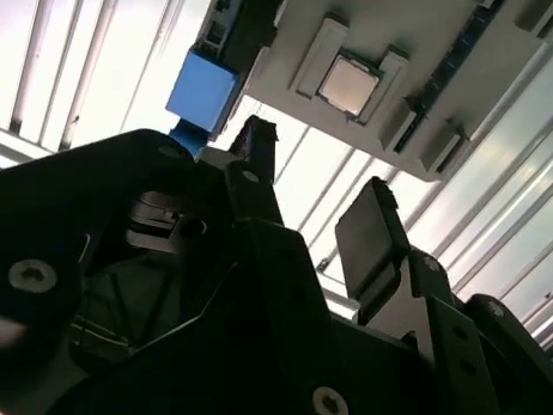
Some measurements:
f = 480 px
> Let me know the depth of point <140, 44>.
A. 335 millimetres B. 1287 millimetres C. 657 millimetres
A. 335 millimetres
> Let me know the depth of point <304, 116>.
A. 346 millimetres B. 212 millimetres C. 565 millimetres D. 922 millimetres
A. 346 millimetres
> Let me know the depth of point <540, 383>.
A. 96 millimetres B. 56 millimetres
A. 96 millimetres
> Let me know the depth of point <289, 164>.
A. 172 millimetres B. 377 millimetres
B. 377 millimetres
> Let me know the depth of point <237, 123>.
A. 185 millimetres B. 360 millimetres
B. 360 millimetres
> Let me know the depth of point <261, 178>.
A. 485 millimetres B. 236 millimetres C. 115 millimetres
C. 115 millimetres
